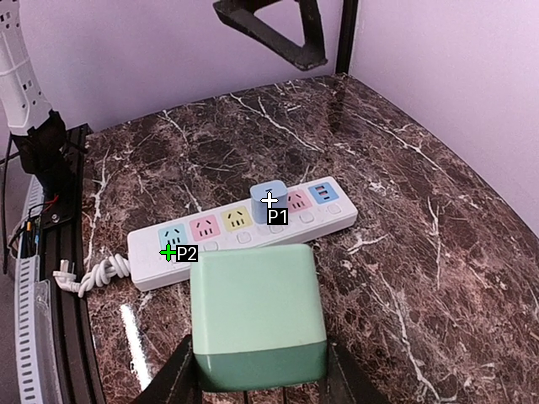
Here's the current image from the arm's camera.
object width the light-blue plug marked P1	0.043 m
